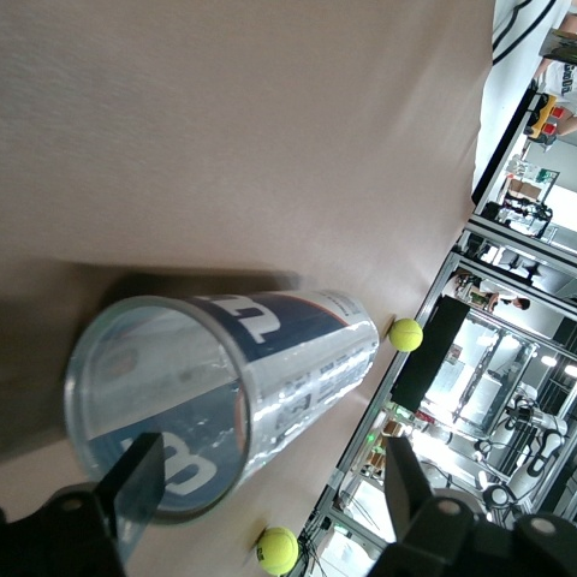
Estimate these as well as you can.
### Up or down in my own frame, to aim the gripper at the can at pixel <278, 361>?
Move up.

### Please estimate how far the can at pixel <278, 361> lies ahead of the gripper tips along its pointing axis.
The can at pixel <278, 361>: 7 mm.

